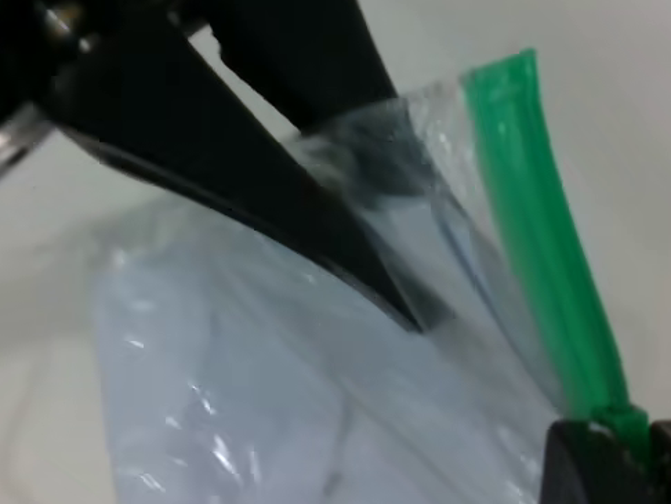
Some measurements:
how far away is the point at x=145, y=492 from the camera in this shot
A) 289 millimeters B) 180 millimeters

A

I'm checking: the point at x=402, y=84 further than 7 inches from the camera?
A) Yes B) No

A

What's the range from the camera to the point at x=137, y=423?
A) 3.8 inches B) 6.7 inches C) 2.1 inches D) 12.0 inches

D

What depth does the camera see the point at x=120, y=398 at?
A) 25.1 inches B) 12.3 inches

B

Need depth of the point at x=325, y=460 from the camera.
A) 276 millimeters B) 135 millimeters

A

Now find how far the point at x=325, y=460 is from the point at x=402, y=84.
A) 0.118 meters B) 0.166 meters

B

